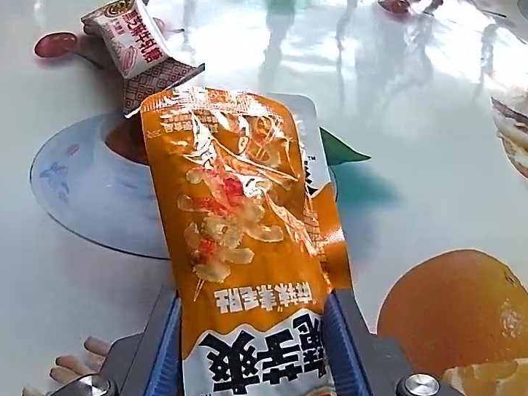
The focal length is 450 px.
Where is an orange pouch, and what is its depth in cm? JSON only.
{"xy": [240, 222], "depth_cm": 11.6}
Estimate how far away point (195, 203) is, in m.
0.115
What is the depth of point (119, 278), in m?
0.135
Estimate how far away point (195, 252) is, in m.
0.111
